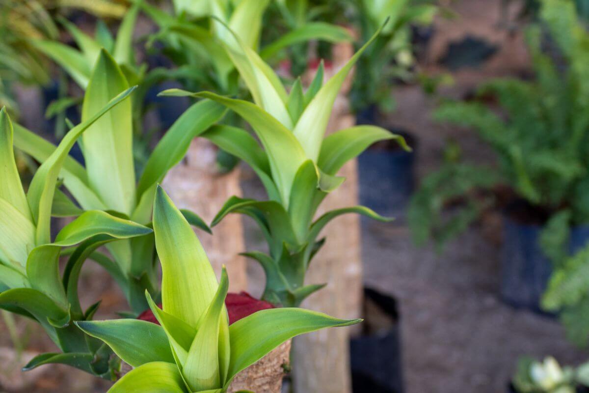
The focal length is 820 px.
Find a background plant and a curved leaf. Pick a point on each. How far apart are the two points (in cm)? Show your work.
Background plant: at (289, 165), depth ≈ 70.2 cm
Curved leaf: at (52, 171), depth ≈ 59.5 cm
Offset across the image ≈ 17.2 cm
Depth offset = 70.2 − 59.5 = 10.7 cm
Total distance = √(offset across the image² + depth offset²) = √(17.2² + 10.7²) = 20.3 cm
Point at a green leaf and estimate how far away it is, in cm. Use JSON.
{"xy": [109, 137], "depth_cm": 67.2}
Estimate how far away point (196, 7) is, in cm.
97.6
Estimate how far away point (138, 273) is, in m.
0.70
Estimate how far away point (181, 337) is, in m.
0.57
